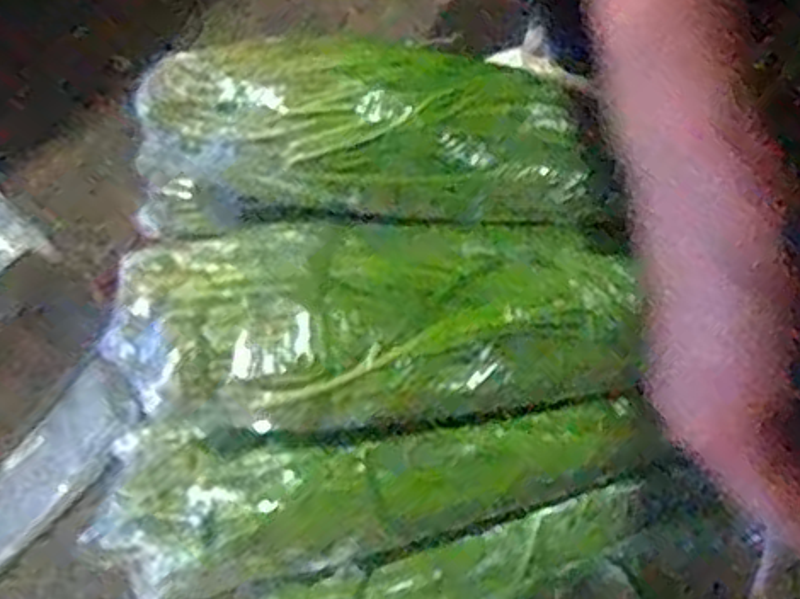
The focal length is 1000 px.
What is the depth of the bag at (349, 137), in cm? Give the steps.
Opposite edges: (136, 155), (605, 149)
True size ≈ 23.2 cm
Apparent size = √((605 - 136)² + (155 - 149)²) = 469 px
Distance from the camera = focal length · true size / apparent size = 1000 · 23.2 / 469 = 49.5 cm
